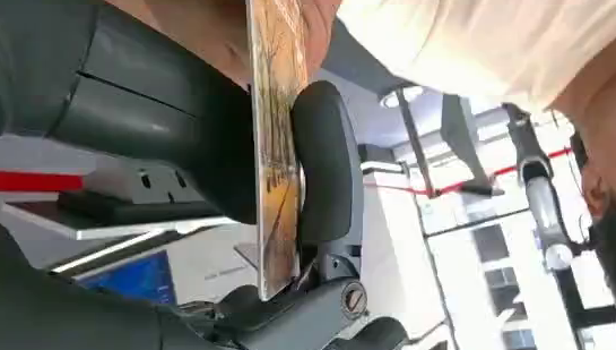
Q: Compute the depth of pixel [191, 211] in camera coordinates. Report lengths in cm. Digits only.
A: 103.9
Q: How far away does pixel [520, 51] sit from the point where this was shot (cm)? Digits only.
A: 54.6
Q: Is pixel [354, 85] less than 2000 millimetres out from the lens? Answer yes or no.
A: No.
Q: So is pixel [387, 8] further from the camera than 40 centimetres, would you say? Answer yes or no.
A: Yes.
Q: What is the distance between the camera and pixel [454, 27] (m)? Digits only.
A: 0.536
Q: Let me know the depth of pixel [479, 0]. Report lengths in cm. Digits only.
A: 51.5
